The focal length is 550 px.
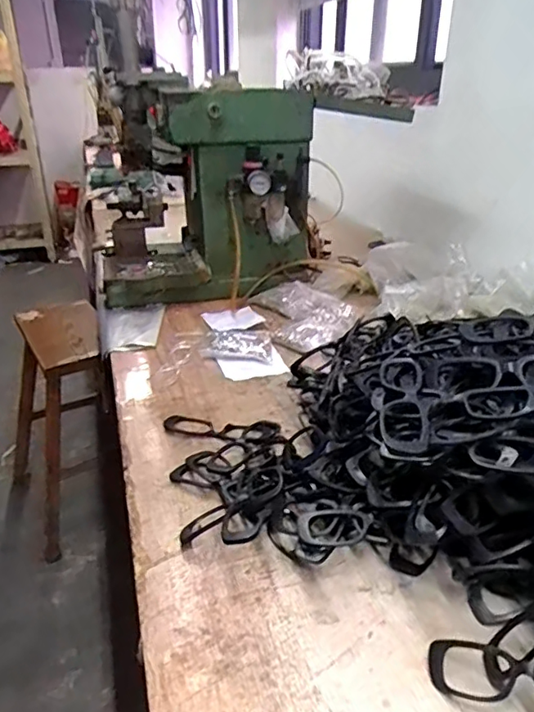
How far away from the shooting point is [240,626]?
1.683 feet

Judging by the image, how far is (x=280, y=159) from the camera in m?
1.143

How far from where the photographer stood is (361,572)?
0.570 metres

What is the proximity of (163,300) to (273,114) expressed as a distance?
482 millimetres

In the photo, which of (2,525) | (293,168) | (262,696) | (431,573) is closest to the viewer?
(262,696)

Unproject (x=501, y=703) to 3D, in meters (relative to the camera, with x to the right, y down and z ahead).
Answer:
(0.190, 0.282, 0.442)

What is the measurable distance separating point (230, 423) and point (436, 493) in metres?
0.370

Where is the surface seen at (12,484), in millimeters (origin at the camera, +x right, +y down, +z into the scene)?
(-1057, 535, 2268)

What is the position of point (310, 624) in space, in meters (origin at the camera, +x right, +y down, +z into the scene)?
(0.041, 0.253, 0.515)

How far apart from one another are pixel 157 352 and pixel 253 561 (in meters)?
0.566

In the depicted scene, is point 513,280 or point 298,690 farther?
point 513,280

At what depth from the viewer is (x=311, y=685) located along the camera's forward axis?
1.513 ft

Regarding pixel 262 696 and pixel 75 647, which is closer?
pixel 262 696

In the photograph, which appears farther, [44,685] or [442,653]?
[44,685]

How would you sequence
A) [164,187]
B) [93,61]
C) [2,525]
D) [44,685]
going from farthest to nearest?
[164,187] → [93,61] → [2,525] → [44,685]

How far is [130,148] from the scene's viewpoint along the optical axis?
1.194 meters

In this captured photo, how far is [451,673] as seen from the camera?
1.517 ft

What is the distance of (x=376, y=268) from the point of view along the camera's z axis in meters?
1.327

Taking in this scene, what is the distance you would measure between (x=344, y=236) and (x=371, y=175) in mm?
195

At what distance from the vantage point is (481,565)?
0.510 m

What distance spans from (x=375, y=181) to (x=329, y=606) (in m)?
1.337

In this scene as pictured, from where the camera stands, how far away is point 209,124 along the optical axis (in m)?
1.077

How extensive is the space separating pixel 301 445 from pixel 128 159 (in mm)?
813
